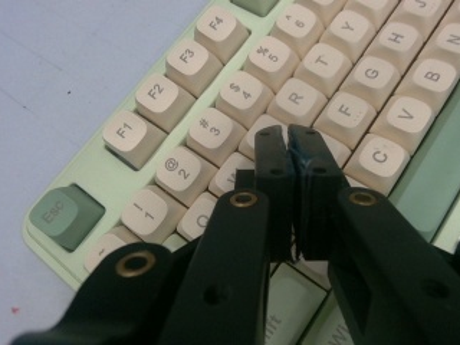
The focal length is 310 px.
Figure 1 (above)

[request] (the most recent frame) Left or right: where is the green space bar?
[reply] Right
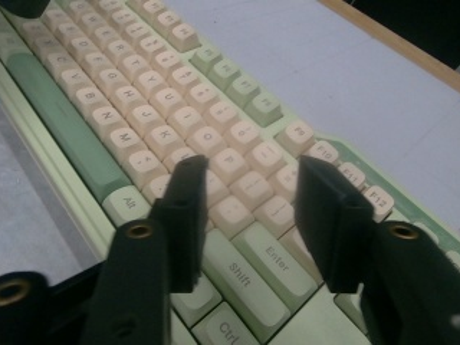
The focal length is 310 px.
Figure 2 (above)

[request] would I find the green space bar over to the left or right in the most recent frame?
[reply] Left
